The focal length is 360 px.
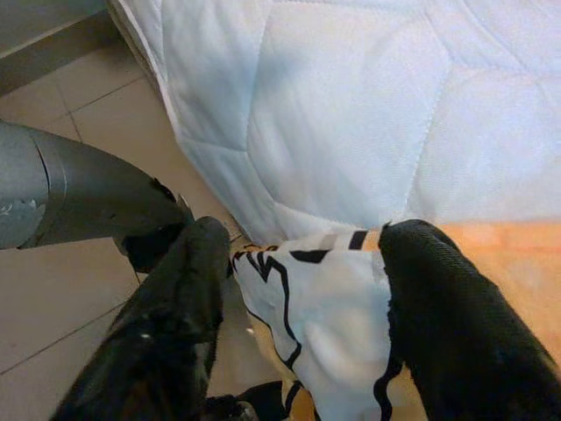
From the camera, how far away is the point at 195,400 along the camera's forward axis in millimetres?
68

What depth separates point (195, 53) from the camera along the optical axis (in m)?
0.24

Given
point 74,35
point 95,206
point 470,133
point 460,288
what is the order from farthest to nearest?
point 74,35
point 95,206
point 470,133
point 460,288

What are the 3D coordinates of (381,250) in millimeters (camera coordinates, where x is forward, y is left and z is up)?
(104, -30, -12)

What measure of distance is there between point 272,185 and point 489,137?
11.2 centimetres

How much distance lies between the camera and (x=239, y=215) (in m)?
0.25

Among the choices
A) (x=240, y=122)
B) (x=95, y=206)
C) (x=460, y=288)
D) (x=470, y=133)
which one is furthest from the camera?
(x=95, y=206)

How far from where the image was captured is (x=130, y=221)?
0.38m

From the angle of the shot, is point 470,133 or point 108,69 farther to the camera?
point 108,69

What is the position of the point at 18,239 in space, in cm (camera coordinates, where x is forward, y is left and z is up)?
(26.6, 19.3, -2.4)

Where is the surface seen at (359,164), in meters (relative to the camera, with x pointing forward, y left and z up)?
(0.174, -0.040, 0.021)

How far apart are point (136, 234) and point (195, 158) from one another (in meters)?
0.20

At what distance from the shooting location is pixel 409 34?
0.593ft

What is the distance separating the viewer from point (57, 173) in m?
0.27

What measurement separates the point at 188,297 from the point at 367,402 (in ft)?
0.38

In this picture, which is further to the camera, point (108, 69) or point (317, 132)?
point (108, 69)

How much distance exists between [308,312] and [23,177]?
215mm

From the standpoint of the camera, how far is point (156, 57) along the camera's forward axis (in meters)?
0.28

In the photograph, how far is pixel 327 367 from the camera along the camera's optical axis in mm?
172

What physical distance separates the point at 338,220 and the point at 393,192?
31 mm

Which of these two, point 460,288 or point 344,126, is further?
point 344,126

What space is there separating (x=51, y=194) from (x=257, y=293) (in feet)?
0.56

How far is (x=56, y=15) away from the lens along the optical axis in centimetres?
92.9
